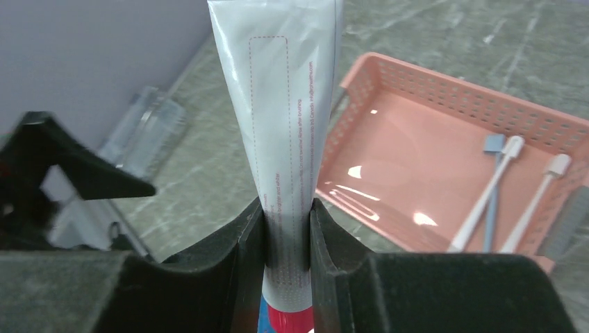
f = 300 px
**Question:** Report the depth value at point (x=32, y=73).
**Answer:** 0.521 metres

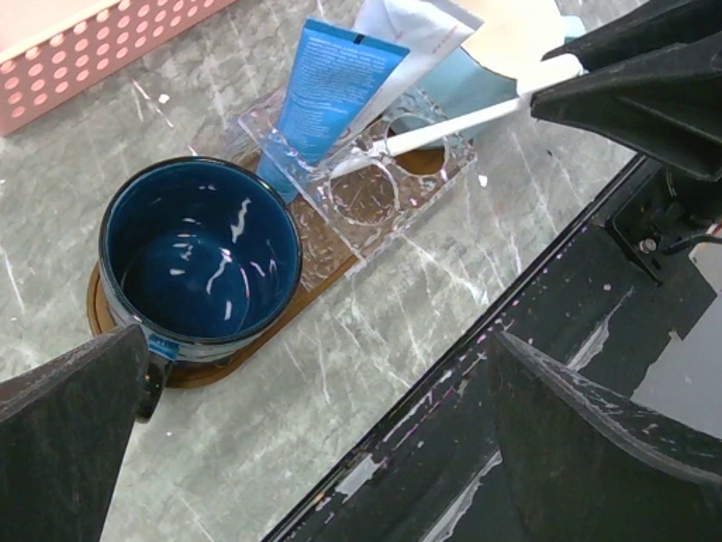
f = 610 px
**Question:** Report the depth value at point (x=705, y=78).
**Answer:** 0.212 metres

